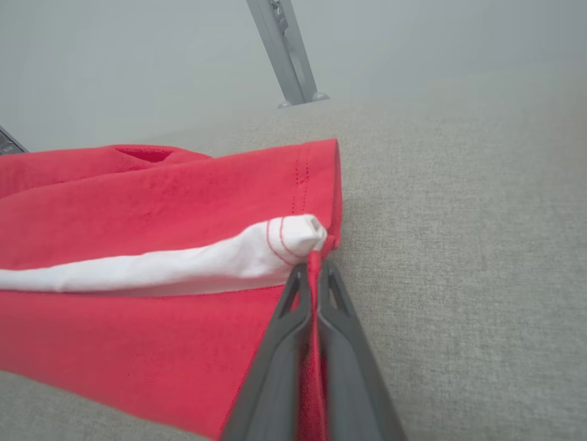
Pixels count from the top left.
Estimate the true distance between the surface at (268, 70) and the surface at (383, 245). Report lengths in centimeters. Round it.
about 56cm
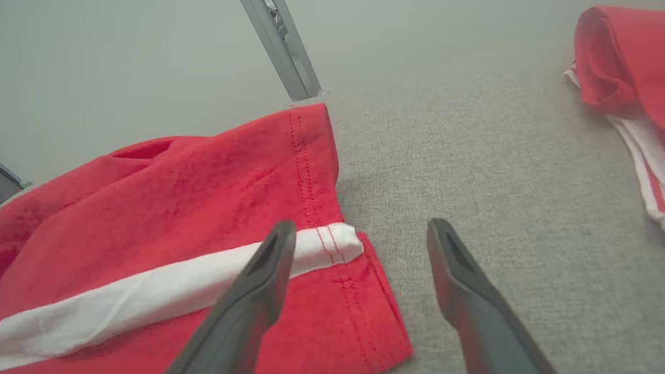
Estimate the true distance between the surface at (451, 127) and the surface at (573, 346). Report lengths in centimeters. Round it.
about 17cm
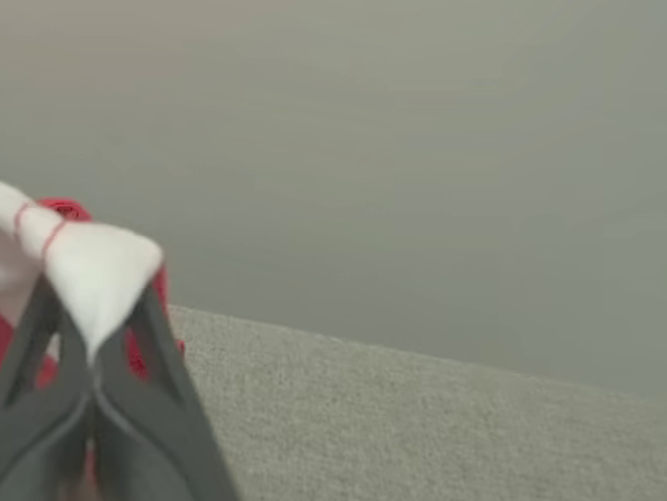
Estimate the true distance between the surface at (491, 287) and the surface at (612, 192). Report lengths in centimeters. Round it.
about 9cm
